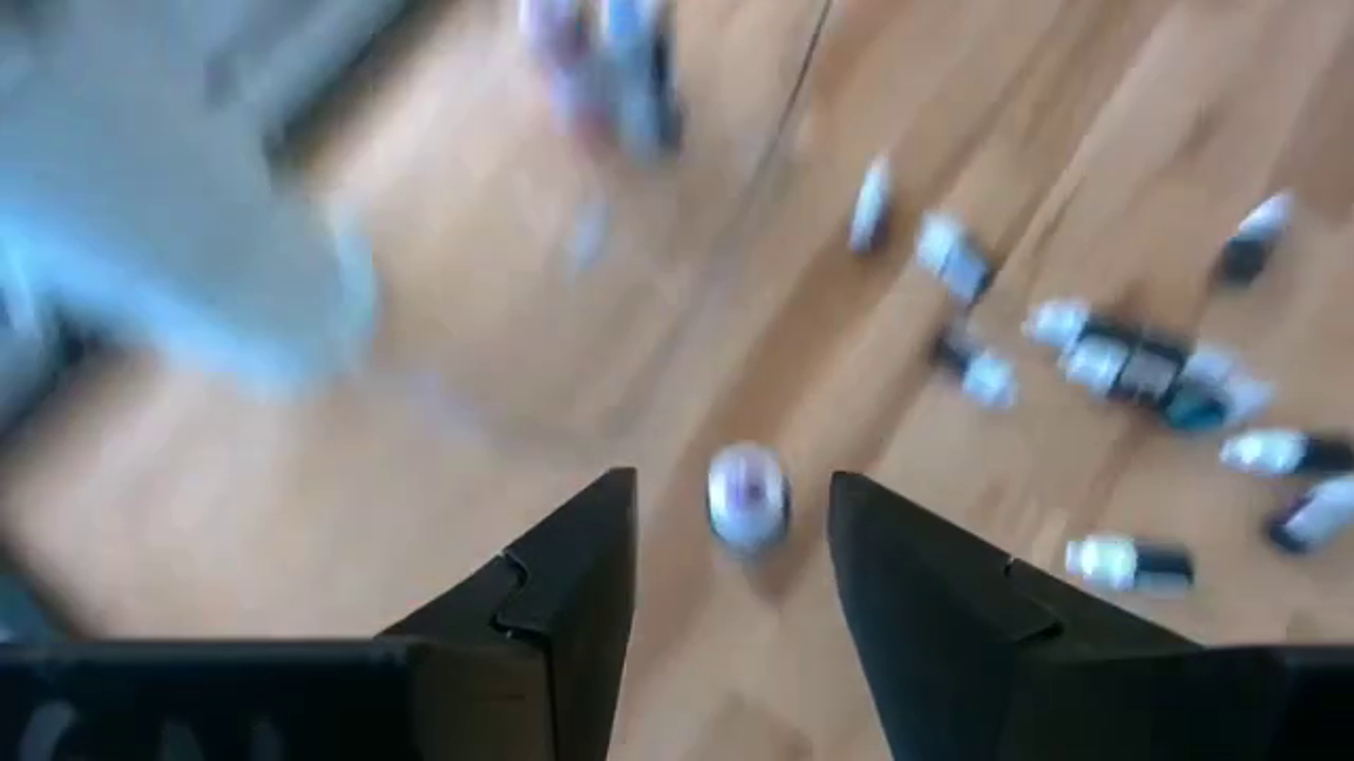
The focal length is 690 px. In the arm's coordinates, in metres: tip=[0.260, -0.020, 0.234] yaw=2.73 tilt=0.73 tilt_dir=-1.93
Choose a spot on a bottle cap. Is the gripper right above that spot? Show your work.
Bottle cap: at (747, 497)
Going straight down, the gripper lands at: (728, 611)
Offset right in the image ≈ 0.011 m
Offset up in the image ≈ 0.054 m
Image right, in the arm's axes = (cos(yaw), sin(yaw)) = (cos(2.73), sin(2.73)) = (-0.916, 0.400)
Image up, in the arm's axes = (-sin(yaw), cos(yaw)) = (-0.400, -0.916)
Move = offset right × image right + offset up × image up = 0.011 × (-0.916, 0.400) + 0.054 × (-0.400, -0.916) = (-0.032, -0.045) m
New position = tip + move = (0.260, -0.020) + (-0.032, -0.045) = (0.228, -0.065) m
Distance to move = √((-0.032)² + (-0.045)²) = 0.055 m
Lined up (within 0.02 m)? 0.055 ≥ 0.02, so no
